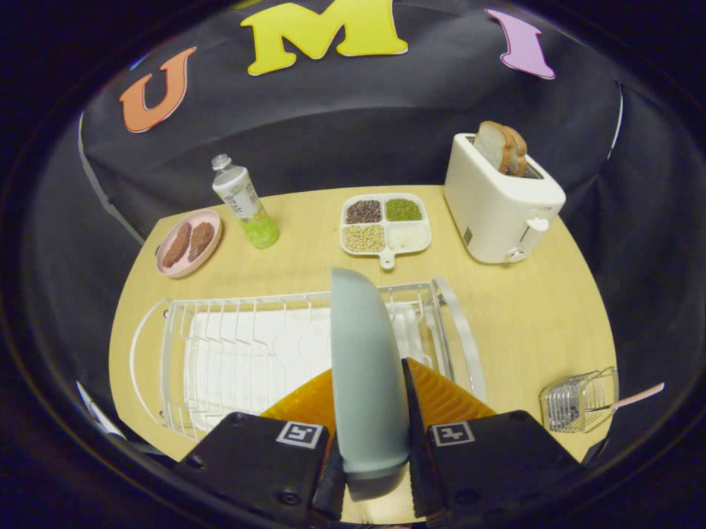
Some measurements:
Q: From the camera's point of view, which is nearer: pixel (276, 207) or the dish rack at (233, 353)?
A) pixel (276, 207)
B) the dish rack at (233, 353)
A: B)
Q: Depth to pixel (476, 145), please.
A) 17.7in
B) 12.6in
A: B)
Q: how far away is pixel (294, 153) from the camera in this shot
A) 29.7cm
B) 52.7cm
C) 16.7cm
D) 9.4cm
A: B)
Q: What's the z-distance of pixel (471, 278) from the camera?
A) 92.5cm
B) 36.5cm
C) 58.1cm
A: B)
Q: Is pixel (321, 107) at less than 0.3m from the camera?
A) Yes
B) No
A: B)
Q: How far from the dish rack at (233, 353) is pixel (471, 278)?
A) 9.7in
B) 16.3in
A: B)
